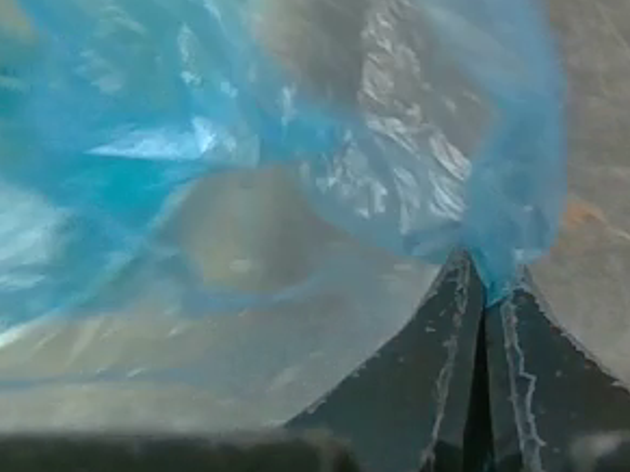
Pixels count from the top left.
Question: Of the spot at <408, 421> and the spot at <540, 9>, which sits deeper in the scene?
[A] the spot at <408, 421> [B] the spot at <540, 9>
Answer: B

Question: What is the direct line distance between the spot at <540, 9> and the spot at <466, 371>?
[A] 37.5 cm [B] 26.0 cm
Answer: A

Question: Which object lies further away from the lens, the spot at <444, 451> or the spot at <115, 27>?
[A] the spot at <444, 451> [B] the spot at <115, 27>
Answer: B

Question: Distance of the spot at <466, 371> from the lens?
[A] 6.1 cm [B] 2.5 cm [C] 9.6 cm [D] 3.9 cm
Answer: C

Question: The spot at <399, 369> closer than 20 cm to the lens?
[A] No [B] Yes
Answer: B

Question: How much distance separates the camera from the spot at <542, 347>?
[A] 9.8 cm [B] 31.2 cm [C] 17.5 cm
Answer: A

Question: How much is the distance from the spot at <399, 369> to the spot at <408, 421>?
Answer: 1.3 cm

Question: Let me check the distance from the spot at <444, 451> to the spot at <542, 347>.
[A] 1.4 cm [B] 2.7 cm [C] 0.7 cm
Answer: B

